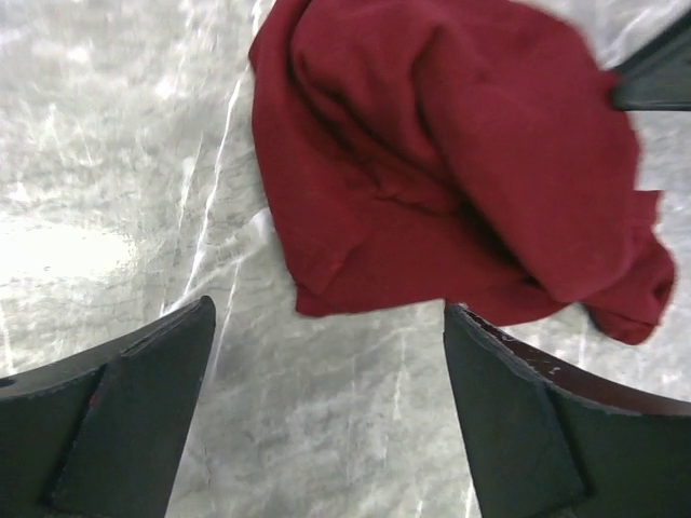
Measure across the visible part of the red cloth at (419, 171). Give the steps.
Physical span ≈ 19.0 cm
Edge pixels: (261, 171), (635, 171)
Span in the image = 635 - 261 = 374 px
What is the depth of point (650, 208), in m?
0.288
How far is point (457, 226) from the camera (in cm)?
25.0
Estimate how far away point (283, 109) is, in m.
0.192
